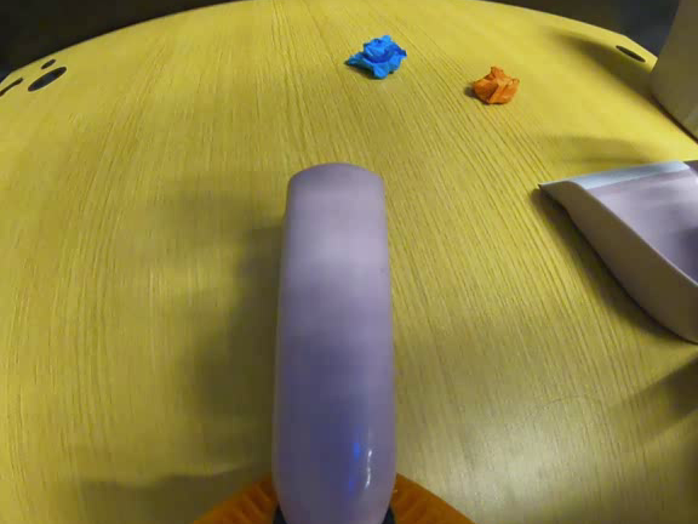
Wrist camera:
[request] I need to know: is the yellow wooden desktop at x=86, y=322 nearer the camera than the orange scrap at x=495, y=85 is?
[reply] yes
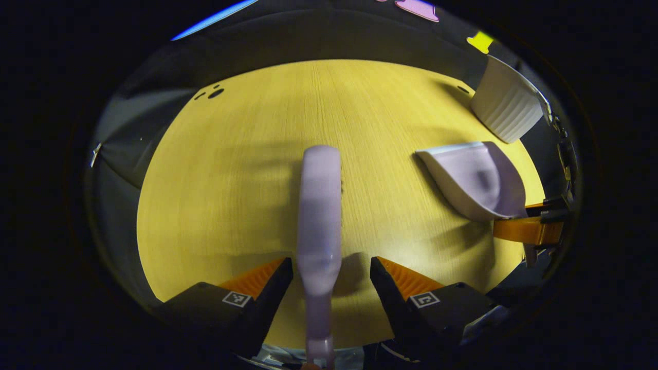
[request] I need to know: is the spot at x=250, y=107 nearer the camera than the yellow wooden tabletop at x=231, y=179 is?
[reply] no
